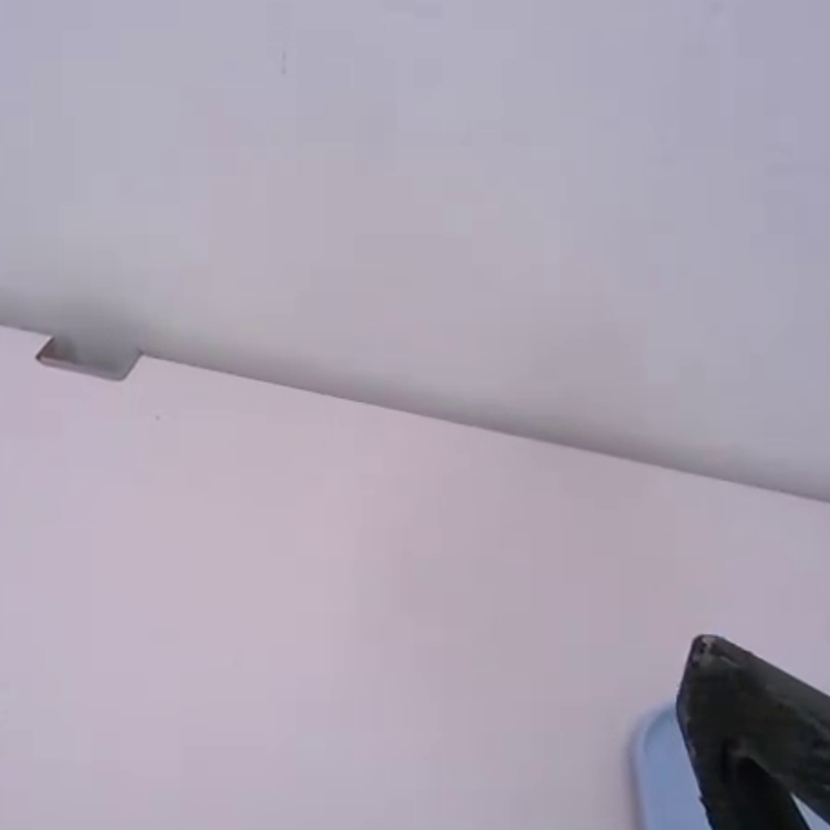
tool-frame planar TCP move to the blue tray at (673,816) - Right: 15 cm; down: 21 cm
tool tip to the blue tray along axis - 13 cm
